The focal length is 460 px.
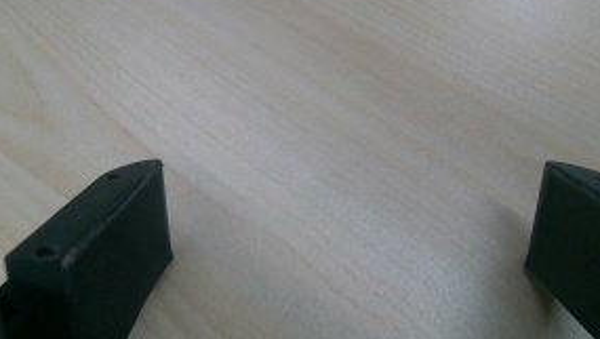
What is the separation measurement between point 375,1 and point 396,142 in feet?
0.161

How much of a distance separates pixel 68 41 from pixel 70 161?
40 millimetres

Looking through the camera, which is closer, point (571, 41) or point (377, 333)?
point (377, 333)

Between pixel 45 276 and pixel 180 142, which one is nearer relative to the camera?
pixel 45 276

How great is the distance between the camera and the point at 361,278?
104mm

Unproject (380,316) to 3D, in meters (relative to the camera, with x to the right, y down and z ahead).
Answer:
(0.018, 0.032, 0.101)

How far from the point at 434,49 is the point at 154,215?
9.1cm

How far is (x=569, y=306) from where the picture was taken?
80 mm

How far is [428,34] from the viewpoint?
0.133 meters

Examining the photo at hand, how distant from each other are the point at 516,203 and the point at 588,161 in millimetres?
24

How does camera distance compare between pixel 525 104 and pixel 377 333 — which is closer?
pixel 377 333

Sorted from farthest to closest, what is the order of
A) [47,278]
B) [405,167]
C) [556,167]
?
1. [405,167]
2. [556,167]
3. [47,278]

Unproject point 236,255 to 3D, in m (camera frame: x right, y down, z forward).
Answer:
(-0.014, 0.020, 0.106)

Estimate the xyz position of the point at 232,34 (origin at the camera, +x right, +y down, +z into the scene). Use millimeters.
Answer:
(-20, -39, 133)

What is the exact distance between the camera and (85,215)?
0.071 m

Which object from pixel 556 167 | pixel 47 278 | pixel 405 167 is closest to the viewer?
pixel 47 278

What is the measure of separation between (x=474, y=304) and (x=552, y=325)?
0.056 feet

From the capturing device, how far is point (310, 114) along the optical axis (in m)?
0.122

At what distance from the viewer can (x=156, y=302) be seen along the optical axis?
0.333 ft

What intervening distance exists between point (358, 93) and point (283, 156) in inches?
1.10

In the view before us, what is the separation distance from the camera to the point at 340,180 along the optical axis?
0.114 metres

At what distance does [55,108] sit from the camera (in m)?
0.122

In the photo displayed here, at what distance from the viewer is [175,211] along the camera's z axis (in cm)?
11.0
